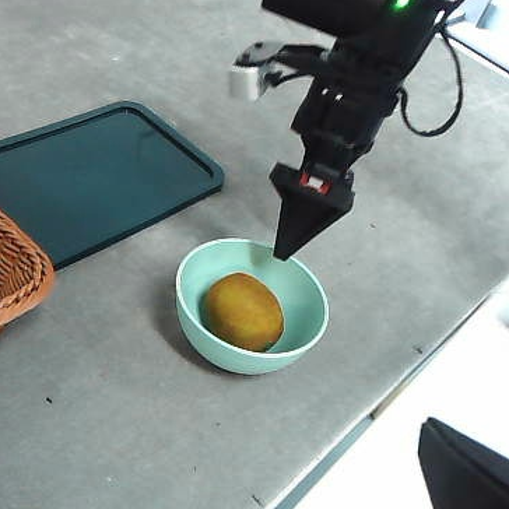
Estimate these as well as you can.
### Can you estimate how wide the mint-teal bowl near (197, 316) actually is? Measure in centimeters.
About 11.9 centimeters

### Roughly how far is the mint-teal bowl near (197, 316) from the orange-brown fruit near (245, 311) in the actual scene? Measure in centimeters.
About 4.7 centimeters

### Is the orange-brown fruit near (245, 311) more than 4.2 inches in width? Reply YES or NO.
NO

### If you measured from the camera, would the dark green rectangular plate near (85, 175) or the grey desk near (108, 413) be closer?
The grey desk

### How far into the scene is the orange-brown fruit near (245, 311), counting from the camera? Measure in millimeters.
About 483 millimeters

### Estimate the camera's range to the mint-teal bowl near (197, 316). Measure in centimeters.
About 51.3 centimeters

